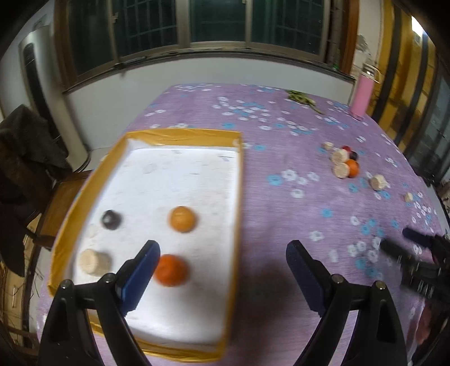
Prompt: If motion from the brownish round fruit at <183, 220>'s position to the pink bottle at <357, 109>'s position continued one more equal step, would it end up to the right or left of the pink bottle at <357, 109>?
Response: Right.

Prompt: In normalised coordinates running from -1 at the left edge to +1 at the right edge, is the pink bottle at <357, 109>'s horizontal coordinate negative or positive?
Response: Positive.

